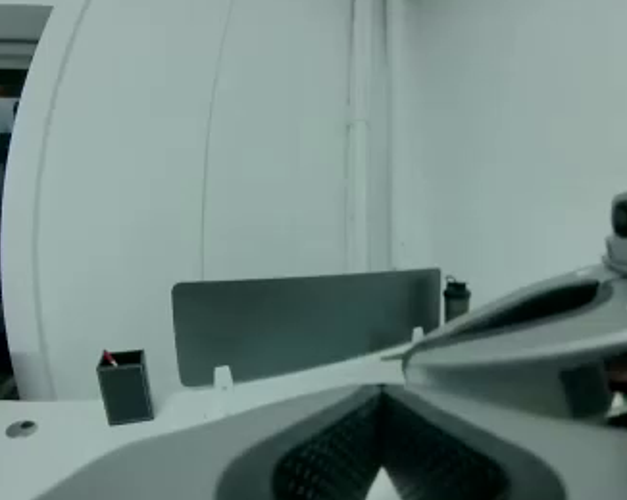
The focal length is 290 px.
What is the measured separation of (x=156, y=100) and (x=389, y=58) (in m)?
0.945

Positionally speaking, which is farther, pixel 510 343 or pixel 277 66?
pixel 277 66

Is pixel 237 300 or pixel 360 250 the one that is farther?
pixel 360 250

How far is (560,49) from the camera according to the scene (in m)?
0.636

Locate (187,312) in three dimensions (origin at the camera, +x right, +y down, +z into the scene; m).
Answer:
(-0.267, 0.131, 0.600)

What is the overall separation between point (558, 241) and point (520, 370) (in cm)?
95.3

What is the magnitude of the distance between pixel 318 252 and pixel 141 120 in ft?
2.251

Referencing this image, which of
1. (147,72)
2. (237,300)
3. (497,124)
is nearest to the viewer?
(237,300)

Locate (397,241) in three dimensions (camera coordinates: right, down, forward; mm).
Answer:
(315, -32, 1062)

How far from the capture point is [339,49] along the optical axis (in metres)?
1.027

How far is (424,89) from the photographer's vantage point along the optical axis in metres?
1.134

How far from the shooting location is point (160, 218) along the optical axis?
30.63 inches

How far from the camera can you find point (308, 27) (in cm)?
95.7

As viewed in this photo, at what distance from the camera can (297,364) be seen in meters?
0.709

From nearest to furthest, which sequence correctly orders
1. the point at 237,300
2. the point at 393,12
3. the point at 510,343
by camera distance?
1. the point at 510,343
2. the point at 237,300
3. the point at 393,12

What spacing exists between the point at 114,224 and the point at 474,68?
1351mm

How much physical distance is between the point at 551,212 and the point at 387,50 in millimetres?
970

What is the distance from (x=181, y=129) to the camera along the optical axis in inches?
31.10

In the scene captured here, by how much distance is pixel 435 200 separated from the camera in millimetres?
1111

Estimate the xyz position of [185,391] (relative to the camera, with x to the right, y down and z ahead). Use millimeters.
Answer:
(-294, 315, 612)

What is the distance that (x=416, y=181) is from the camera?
112.1 centimetres

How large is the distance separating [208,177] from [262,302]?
1.371ft

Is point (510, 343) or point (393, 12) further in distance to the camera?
point (393, 12)
